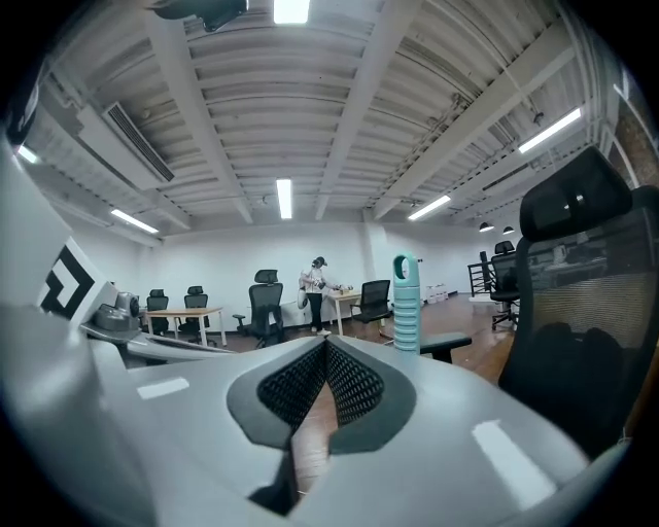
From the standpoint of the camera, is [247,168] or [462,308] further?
[462,308]

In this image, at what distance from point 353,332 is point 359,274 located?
1.568 meters

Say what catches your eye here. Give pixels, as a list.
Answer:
- ribbed teal grip (406, 292)

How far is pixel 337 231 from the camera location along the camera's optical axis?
156.73 inches

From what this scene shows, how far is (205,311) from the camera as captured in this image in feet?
6.775

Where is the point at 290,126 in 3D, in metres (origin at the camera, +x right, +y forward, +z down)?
(-0.475, 1.579, -1.691)

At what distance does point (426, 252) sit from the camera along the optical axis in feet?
14.726

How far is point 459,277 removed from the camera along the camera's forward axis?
463.8 centimetres

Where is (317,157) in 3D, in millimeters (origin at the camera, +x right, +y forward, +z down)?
(-174, 2216, -1624)

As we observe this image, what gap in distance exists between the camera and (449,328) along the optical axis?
2051 mm

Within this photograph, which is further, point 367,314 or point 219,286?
point 219,286

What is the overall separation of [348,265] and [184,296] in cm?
376.1

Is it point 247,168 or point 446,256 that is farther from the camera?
point 446,256

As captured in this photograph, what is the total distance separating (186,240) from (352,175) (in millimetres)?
4242

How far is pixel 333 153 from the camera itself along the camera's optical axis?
6.661 ft

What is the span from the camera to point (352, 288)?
3208mm

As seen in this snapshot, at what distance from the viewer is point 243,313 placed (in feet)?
10.550

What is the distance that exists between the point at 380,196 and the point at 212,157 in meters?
3.118
